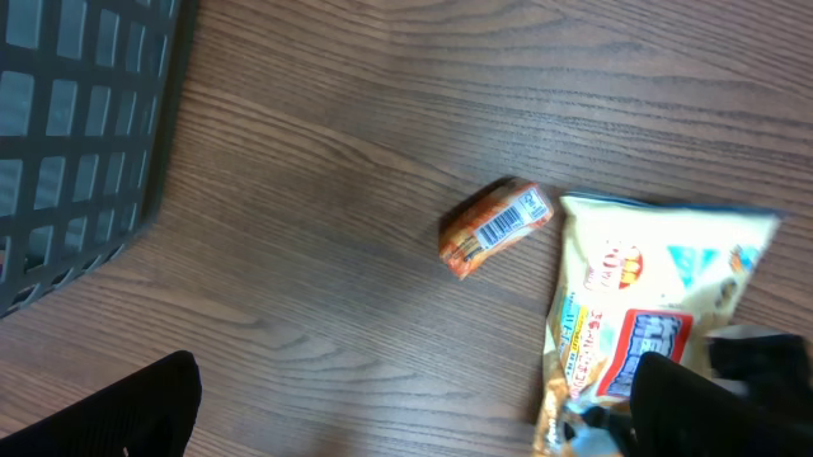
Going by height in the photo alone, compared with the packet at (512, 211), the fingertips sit lower.
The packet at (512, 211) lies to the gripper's right.
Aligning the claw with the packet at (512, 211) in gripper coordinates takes 6.3 cm to the right and 2.8 cm down.
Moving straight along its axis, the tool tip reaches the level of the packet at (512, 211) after 15.8 cm.
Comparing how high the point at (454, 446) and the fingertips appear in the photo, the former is lower.
